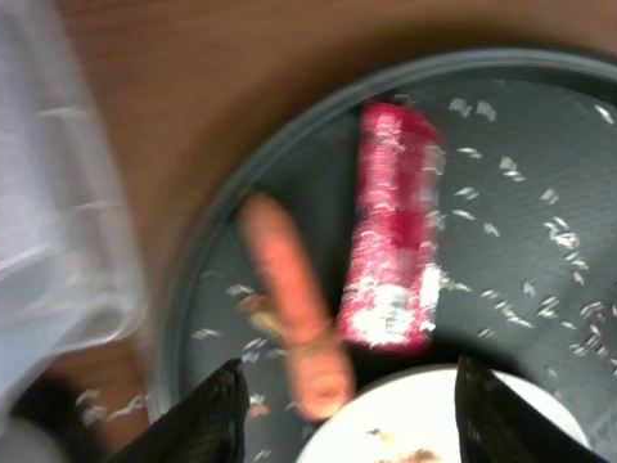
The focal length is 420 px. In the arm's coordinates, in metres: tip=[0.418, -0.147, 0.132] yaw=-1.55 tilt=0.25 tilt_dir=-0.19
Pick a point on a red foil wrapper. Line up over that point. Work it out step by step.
Red foil wrapper: pixel (391, 225)
Going straight down, the gripper lands at: (339, 241)
Error right in the image ≈ 0.025 m
Error up in the image ≈ 0.011 m
Image right, in the arm's axes = (cos(yaw), sin(yaw)) = (cos(-1.55), sin(-1.55)) = (0.021, -1.000)
Image up, in the arm's axes = (-sin(yaw), cos(yaw)) = (1.000, 0.021)
Move = error right × image right + error up × image up = 0.025 × (0.021, -1.000) + 0.011 × (1.000, 0.021) = (0.012, -0.025) m
New position = tip + move = (0.418, -0.147) + (0.012, -0.025) = (0.430, -0.172) m
Distance to move = √(0.012² + (-0.025)²) = 0.028 m
Lined up already (within 0.02 m)? 0.028 ≥ 0.02, so no
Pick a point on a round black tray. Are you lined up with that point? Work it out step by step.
Round black tray: pixel (585, 167)
Going straight down, the gripper lands at: (339, 241)
Error right in the image ≈ 0.133 m
Error up in the image ≈ 0.040 m
Image right, in the arm's axes = (cos(yaw), sin(yaw)) = (cos(-1.55), sin(-1.55)) = (0.021, -1.000)
Image up, in the arm's axes = (-sin(yaw), cos(yaw)) = (1.000, 0.021)
Move = error right × image right + error up × image up = 0.133 × (0.021, -1.000) + 0.040 × (1.000, 0.021) = (0.043, -0.132) m
New position = tip + move = (0.418, -0.147) + (0.043, -0.132) = (0.461, -0.279) m
Distance to move = √(0.043² + (-0.132)²) = 0.139 m
Lined up (within 0.02 m)? 0.139 ≥ 0.02, so no
